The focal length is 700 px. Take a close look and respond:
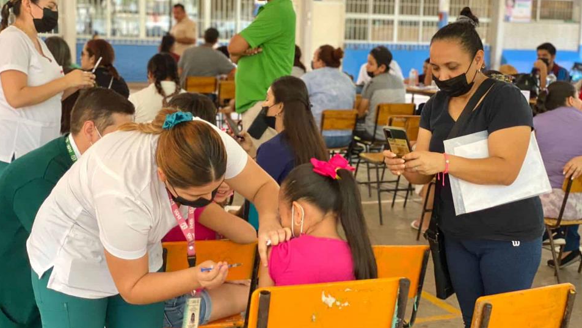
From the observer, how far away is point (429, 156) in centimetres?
214

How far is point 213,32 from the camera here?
839cm

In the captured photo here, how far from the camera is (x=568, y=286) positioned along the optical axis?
1946 mm

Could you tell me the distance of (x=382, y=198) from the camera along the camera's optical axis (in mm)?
6445

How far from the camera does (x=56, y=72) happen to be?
3.47 meters

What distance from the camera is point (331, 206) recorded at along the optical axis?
2.14m

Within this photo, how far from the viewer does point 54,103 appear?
345 cm

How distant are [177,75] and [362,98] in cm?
213

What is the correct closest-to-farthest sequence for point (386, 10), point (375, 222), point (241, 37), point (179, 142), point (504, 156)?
point (179, 142) → point (504, 156) → point (241, 37) → point (375, 222) → point (386, 10)

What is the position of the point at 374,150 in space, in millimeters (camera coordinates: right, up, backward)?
(973, 157, -8211)

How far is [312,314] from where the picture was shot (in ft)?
6.05

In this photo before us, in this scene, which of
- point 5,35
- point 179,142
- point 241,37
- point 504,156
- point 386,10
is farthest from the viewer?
point 386,10

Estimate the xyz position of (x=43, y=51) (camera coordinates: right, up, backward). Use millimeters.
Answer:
(-1220, 557, -3460)

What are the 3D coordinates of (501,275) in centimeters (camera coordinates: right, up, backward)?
(67, -35, -224)

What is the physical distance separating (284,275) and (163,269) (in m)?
0.49

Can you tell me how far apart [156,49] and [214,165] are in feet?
49.8

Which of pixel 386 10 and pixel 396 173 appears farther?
pixel 386 10

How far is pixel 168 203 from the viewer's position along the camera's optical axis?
6.16 ft

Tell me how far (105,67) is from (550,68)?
19.1ft

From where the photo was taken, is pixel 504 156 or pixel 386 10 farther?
pixel 386 10

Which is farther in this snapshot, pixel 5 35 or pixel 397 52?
pixel 397 52

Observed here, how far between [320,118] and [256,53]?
1.64 meters

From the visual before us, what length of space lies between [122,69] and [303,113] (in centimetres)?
1359
